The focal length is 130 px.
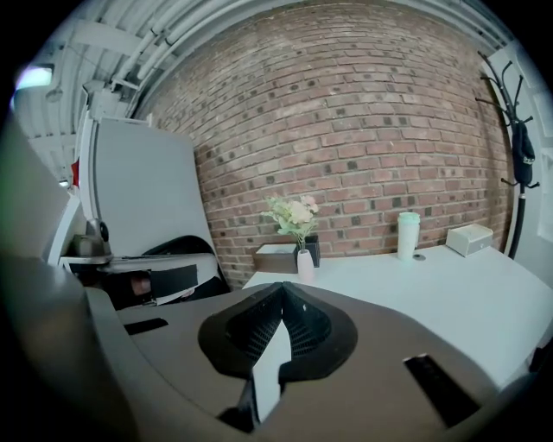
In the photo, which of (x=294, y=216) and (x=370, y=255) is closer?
(x=294, y=216)

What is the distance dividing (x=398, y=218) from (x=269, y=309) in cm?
59.0

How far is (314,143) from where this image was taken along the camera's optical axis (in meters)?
0.499

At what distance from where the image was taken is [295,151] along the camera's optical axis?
0.530 metres

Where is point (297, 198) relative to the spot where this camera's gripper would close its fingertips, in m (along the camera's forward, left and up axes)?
(0.472, -0.086, 0.149)

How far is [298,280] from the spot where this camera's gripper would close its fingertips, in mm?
428

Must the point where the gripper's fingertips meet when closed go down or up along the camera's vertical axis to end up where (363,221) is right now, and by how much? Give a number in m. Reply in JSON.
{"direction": "up", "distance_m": 0.044}

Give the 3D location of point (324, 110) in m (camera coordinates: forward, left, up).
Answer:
(0.447, -0.190, 0.469)

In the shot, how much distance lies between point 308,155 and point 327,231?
0.347 m

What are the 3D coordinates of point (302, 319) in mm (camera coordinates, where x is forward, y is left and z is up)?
(74, -15, -67)

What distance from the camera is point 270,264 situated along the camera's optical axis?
1.816 ft

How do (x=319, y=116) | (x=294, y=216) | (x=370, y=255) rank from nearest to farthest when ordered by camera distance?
(x=294, y=216)
(x=319, y=116)
(x=370, y=255)

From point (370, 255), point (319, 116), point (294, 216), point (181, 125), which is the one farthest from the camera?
point (181, 125)

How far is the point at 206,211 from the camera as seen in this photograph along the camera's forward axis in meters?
0.762

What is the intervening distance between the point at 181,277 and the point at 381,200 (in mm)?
652

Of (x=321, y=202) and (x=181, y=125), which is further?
(x=181, y=125)

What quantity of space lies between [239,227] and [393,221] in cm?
76.6

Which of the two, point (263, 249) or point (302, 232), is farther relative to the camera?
point (263, 249)

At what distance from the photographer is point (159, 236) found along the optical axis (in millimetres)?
418

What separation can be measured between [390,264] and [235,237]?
2.569ft

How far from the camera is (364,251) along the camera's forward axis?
541 mm

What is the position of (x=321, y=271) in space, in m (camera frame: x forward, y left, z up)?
(0.509, -0.173, -0.217)

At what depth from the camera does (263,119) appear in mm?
530

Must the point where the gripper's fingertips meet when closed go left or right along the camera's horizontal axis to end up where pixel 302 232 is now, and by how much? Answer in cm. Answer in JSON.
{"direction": "right", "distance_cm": 8.1}

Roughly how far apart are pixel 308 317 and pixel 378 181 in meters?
0.596

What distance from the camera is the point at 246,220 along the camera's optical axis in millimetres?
685

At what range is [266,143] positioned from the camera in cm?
55.6
